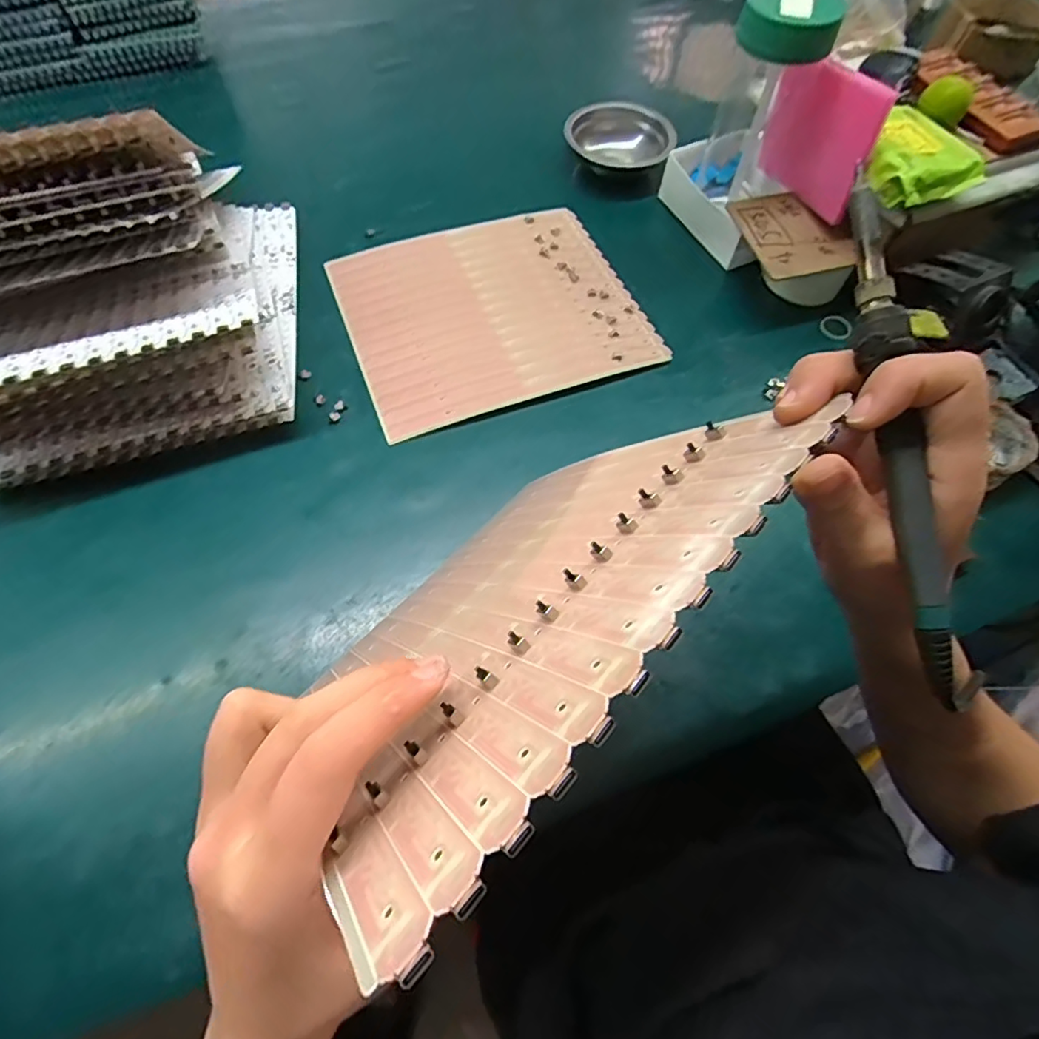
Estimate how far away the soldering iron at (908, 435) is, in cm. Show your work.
Opposite edges: (860, 166), (962, 707)
Real span parallel to the image plane ≈ 20.5 cm
Span in the image = √((962 - 860)² + (707 - 166)²) = 551 px
Focal length ≈ 560 px
Distance from the camera = focal length × real span / span in the image = 560 × 20.5 / 551 = 20.8 cm
